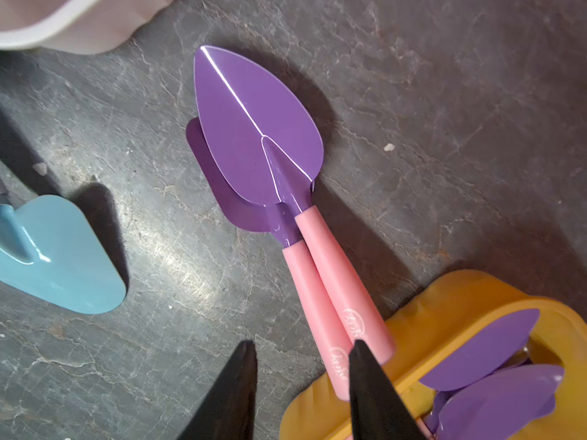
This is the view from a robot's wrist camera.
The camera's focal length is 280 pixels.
Which do the jaws come closer to, the purple-bladed shovel at (251,216) or the yellow box at (467,299)? Return JSON.
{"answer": "purple-bladed shovel"}
Align with the purple blade at (261,134): left or right? Return JSON.
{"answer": "left"}
How far should the end effector advance along its axis to be level with the purple blade at (261,134)? In cm, please. Roughly is fine. Return JSON.
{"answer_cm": 12}
